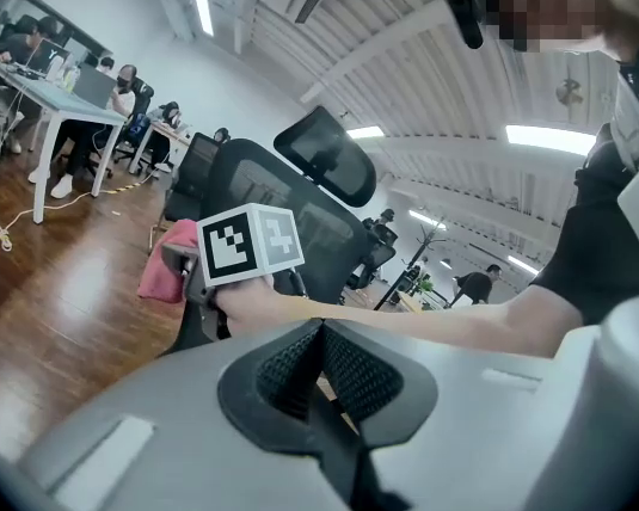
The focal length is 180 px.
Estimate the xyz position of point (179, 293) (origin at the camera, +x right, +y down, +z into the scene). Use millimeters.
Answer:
(-189, 55, 210)

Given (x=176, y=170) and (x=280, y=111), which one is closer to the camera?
(x=176, y=170)

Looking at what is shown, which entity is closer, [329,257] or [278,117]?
[329,257]

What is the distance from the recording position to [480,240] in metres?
3.66

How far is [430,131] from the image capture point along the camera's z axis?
2119mm

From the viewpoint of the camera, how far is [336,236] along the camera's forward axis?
510 mm

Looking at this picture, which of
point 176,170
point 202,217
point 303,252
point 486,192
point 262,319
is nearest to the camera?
point 262,319

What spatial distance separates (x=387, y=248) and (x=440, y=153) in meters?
1.71

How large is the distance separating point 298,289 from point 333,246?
1.097ft

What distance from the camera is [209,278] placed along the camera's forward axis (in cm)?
14.9

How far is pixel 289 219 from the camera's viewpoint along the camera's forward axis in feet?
0.61

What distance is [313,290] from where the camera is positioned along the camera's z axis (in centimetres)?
49.9

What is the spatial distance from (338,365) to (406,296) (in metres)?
1.90

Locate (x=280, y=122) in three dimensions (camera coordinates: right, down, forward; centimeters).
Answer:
(-81.9, -271.0, 306.4)

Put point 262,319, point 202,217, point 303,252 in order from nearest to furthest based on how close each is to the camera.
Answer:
point 262,319, point 202,217, point 303,252

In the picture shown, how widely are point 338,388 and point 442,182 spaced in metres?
4.36

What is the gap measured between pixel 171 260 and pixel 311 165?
367 mm

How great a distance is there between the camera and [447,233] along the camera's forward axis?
4453mm

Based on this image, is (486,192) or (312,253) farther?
(486,192)

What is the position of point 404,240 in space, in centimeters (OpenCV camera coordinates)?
(237.8, -38.7, 477.7)

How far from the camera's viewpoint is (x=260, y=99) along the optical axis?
2.69 m

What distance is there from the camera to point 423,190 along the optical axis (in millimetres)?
3734

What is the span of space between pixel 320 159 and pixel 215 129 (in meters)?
3.67
